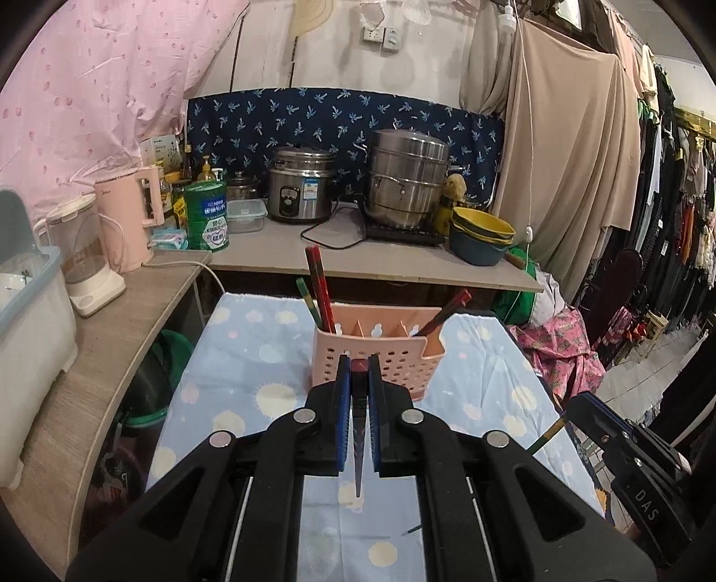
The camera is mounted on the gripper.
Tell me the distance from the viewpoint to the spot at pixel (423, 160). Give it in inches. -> 30.0 in
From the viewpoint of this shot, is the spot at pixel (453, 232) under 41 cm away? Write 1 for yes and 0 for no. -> 0
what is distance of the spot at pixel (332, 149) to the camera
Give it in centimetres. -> 105.7 cm
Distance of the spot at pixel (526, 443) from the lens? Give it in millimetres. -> 341 mm
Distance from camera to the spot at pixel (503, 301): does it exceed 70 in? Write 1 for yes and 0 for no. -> 0
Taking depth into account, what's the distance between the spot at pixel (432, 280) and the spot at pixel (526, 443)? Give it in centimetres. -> 49.5 cm
